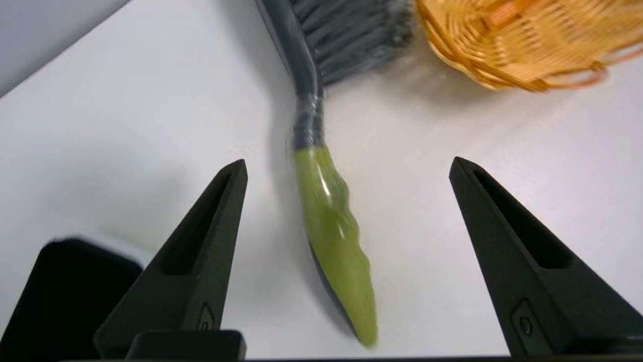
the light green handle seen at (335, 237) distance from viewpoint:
17.6 centimetres.
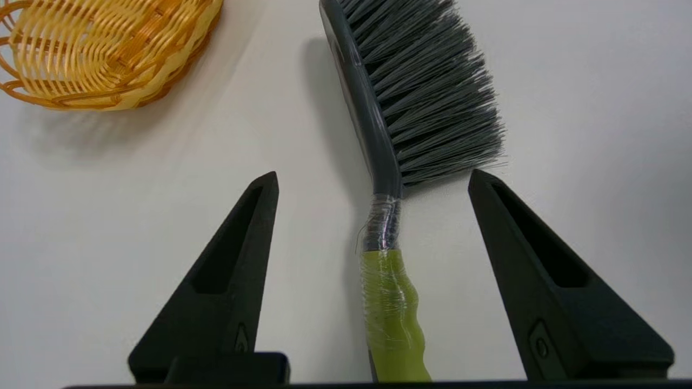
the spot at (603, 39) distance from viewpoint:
21.9 centimetres.
